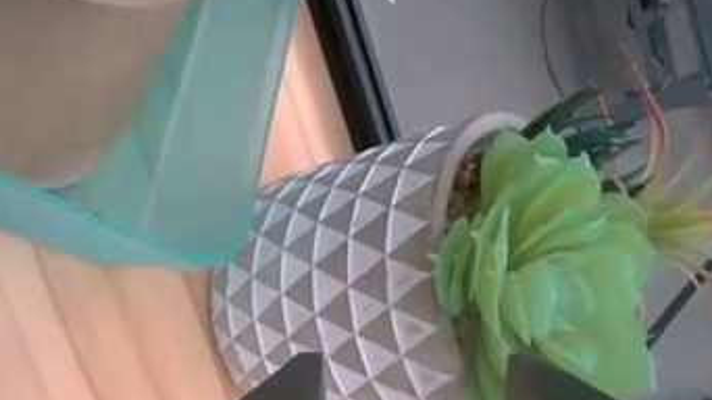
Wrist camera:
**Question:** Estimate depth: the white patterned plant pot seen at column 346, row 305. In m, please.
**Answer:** Roughly 0.23 metres from the viewpoint.

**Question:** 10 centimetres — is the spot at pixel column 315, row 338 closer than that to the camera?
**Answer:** no

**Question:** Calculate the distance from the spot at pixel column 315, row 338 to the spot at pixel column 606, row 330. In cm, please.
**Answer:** approx 10 centimetres

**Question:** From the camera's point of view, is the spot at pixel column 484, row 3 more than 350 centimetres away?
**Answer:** no

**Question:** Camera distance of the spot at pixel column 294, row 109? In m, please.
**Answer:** Looks like 0.36 metres.

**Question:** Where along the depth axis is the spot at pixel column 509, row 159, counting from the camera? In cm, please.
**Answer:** I'd say 22 centimetres.

